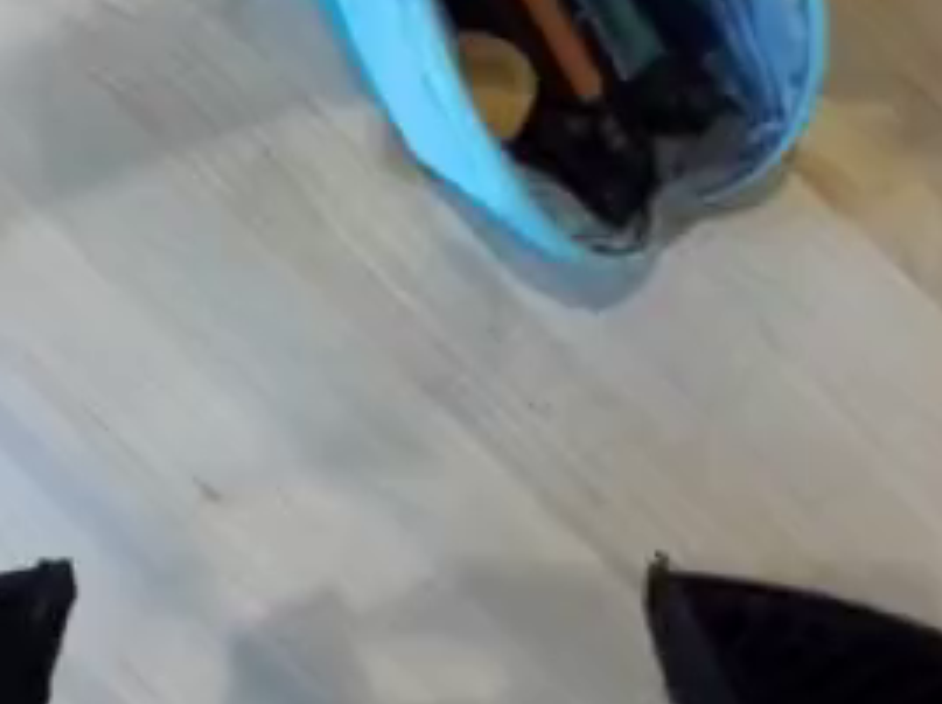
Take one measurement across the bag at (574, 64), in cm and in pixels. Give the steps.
Real span ≈ 13.5 cm
Edge pixels: (358, 64), (821, 64)
Span in pixels = 821 - 358 = 463 px
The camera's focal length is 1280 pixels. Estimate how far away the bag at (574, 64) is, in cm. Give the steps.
Distance = focal length * real span / span in pixels = 1280 * 13.5 / 463 = 37.3 cm
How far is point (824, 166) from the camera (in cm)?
42.3
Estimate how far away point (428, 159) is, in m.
0.39
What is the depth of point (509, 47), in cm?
39.4
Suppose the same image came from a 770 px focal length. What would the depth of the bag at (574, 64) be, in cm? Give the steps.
Distance = focal length * real span / span in pixels = 770 * 13.5 / 463 = 22.5 cm
